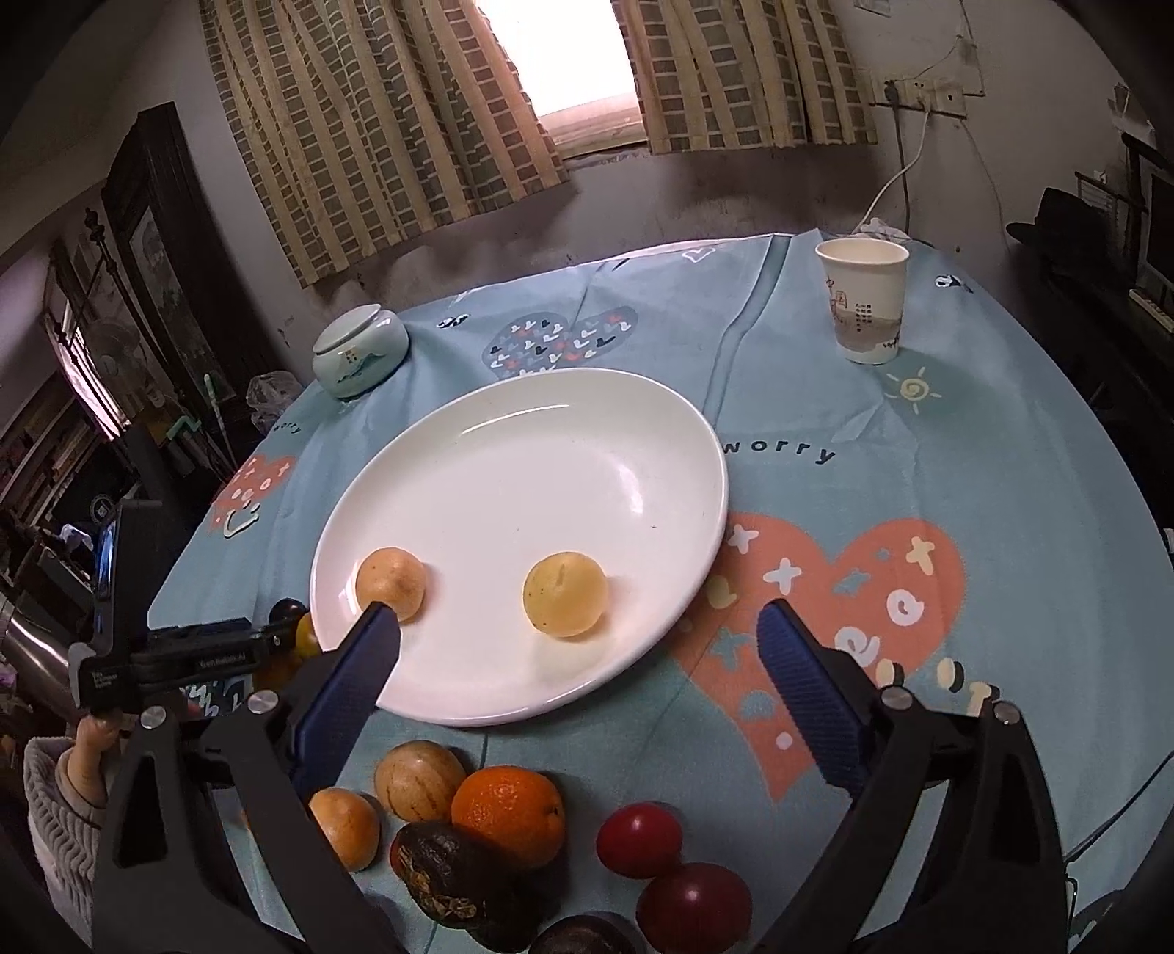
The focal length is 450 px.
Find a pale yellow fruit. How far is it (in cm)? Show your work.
Pixel: (564, 594)
Endpoints: (522, 594), (607, 594)
Apparent size = 607 - 522 = 85 px
True size ≈ 3.8 cm
Distance from the camera = focal length × true size / apparent size = 450 × 3.8 / 85 = 20.1 cm
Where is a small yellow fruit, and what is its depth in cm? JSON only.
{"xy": [417, 776], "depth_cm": 14.7}
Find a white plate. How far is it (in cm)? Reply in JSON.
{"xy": [596, 461], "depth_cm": 29.1}
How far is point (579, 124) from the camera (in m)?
0.79
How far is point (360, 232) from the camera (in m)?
0.99
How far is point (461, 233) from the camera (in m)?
1.02
